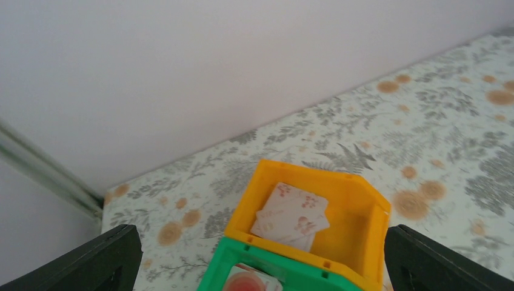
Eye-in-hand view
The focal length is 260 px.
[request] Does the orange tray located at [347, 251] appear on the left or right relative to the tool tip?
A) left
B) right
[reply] B)
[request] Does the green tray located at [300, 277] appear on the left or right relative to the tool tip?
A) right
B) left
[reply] A)
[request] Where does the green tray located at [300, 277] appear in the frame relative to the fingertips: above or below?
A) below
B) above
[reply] A)
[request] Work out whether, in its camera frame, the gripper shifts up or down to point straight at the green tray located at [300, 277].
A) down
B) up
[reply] A)
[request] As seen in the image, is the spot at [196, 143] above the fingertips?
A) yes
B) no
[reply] A)
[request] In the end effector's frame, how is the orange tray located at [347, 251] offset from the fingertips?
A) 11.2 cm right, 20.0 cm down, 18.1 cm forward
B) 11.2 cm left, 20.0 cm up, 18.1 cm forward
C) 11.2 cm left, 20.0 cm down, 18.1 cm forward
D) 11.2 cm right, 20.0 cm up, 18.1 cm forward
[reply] A)
